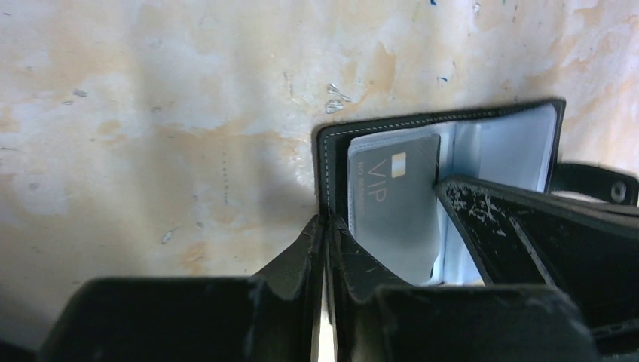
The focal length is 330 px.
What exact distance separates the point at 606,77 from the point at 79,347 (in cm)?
27.8

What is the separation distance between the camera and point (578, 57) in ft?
0.618

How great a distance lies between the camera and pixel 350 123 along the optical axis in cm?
14.4

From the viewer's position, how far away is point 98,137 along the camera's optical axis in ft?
0.358

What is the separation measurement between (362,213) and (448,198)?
4.5 cm

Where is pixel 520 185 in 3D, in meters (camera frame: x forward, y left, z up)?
(0.189, -0.114, -0.002)

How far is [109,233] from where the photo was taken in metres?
0.120

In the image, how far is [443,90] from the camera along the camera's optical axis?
0.519 feet

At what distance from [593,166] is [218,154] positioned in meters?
0.217

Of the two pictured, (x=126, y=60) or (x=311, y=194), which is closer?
(x=126, y=60)

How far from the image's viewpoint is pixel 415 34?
143 millimetres

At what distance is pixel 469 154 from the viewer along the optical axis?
6.57 inches

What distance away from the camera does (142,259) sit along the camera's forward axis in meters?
0.127

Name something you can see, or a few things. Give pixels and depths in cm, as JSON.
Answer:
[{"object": "card holder", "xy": [521, 142], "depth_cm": 17.8}]

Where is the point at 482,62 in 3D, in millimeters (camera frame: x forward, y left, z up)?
(162, -79, 59)

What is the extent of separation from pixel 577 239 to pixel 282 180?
12.1 centimetres

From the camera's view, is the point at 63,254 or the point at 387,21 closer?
the point at 63,254

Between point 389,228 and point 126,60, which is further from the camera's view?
point 389,228
